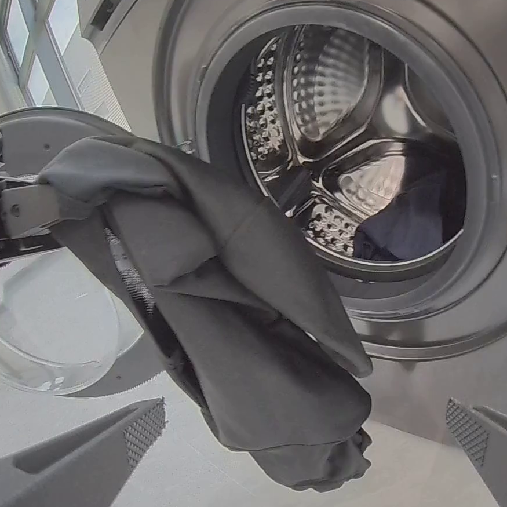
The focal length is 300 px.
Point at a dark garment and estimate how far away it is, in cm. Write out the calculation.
Position in the image: (276, 358)
Edge pixels: (175, 337), (308, 246)
Size in the image = sqrt((308 - 175)^2 + (337 - 246)^2) = 161 px
Actual size: about 9.8 cm
Distance = focal length * actual size / size in the image = 300 * 9.8 / 161 = 18.3 cm
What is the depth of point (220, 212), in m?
0.153
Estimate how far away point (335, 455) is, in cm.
26.2
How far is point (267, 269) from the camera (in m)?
0.162
